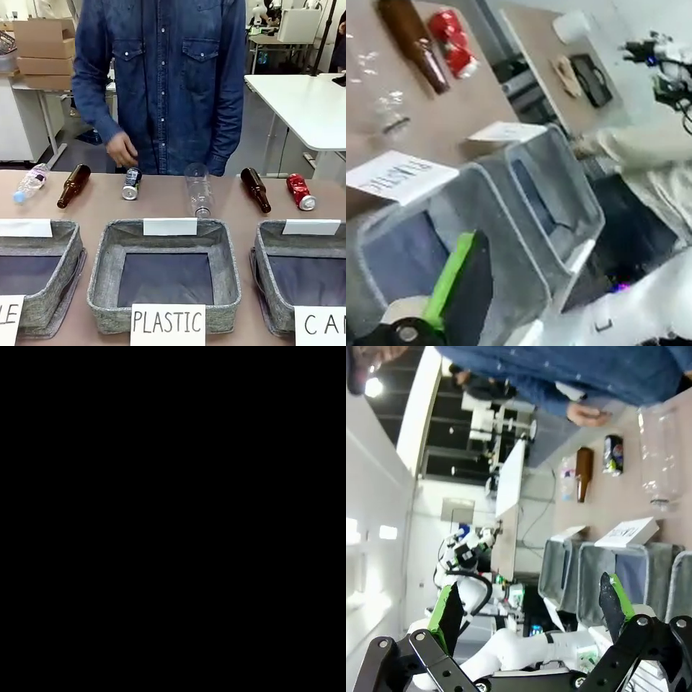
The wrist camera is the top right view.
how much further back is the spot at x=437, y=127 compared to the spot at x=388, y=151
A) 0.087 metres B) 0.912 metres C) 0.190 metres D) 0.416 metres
C
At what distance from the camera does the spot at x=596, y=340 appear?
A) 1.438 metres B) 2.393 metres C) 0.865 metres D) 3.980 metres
C
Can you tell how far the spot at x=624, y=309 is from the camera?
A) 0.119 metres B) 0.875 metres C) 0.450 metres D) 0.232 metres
B
